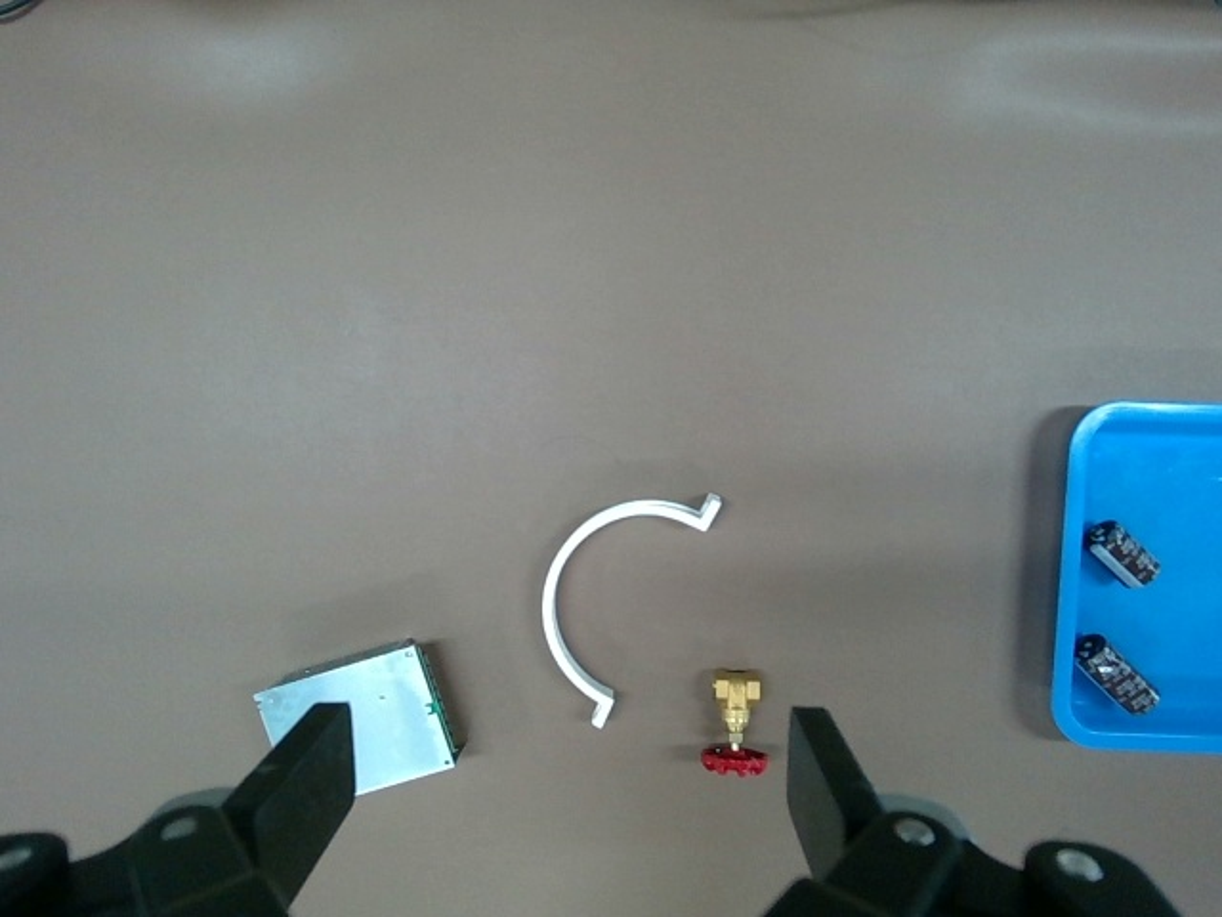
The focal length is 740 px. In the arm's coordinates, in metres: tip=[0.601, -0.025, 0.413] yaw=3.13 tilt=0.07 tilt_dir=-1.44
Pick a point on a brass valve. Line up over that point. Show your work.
Brass valve: pixel (736, 688)
Spot straight below the gripper: (610, 533)
Gap right in the picture ≈ 0.093 m
Gap up in the picture ≈ -0.118 m
Picture right, in the arm's axes = (cos(yaw), sin(yaw)) = (cos(3.13), sin(3.13)) = (-1.000, 0.012)
Picture up, in the arm's axes = (-sin(yaw), cos(yaw)) = (-0.012, -1.000)
Move = gap right × picture right + gap up × picture up = 0.093 × (-1.000, 0.012) + (-0.118) × (-0.012, -1.000) = (-0.092, 0.119) m
New position = tip + move = (0.601, -0.025) + (-0.092, 0.119) = (0.509, 0.094) m
Length of the move = √((-0.092)² + 0.119²) = 0.150 m
Lined up before moving (within 0.02 m)? 0.150 ≥ 0.02, so no
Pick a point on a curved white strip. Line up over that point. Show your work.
Curved white strip: pixel (701, 516)
Spot straight below the gripper: (610, 533)
Gap right in the picture ≈ 0.069 m
Gap up in the picture ≈ 0.014 m
Picture right, in the arm's axes = (cos(yaw), sin(yaw)) = (cos(3.13), sin(3.13)) = (-1.000, 0.012)
Picture up, in the arm's axes = (-sin(yaw), cos(yaw)) = (-0.012, -1.000)
Move = gap right × picture right + gap up × picture up = 0.069 × (-1.000, 0.012) + 0.014 × (-0.012, -1.000) = (-0.069, -0.013) m
New position = tip + move = (0.601, -0.025) + (-0.069, -0.013) = (0.532, -0.038) m
Length of the move = √((-0.069)² + (-0.013)²) = 0.070 m
Lined up before moving (within 0.02 m)? 0.070 ≥ 0.02, so no
